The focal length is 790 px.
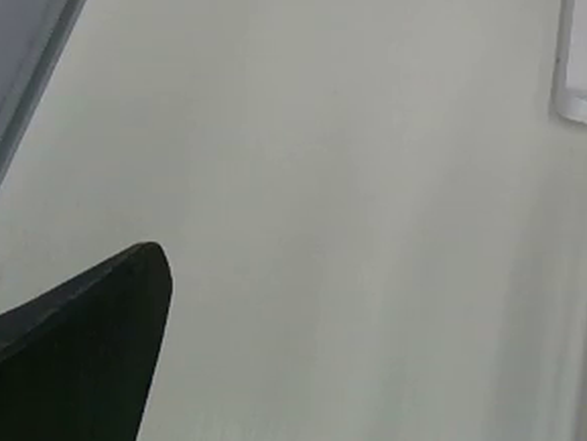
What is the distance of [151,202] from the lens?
487 millimetres

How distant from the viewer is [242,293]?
465 mm

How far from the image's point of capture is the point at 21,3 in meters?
0.541

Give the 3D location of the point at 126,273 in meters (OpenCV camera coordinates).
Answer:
(-0.026, 0.008, 0.135)

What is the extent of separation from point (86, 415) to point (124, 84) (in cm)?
41.7

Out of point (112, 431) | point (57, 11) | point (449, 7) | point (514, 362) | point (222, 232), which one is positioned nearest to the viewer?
point (112, 431)

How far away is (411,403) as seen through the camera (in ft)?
1.441

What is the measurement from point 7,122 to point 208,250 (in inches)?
6.88

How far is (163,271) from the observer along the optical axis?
154 millimetres

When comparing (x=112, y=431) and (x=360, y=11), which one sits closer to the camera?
(x=112, y=431)

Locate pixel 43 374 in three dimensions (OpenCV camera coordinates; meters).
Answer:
(-0.031, 0.019, 0.106)

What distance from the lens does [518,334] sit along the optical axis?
44.7 cm

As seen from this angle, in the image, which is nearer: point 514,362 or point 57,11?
point 514,362

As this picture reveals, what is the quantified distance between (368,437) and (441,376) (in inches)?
2.04

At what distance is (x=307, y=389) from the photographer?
44.6 cm

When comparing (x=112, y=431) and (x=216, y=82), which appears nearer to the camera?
(x=112, y=431)

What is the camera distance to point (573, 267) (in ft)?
1.498

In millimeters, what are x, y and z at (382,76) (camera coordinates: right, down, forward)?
(58, -93, 504)

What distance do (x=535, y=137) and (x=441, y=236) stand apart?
9.1 cm

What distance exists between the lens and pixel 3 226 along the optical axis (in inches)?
19.26

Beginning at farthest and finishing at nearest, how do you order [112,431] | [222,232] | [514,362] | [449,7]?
[449,7] → [222,232] → [514,362] → [112,431]

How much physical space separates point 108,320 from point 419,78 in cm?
40.5

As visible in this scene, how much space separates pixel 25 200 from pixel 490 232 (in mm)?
276
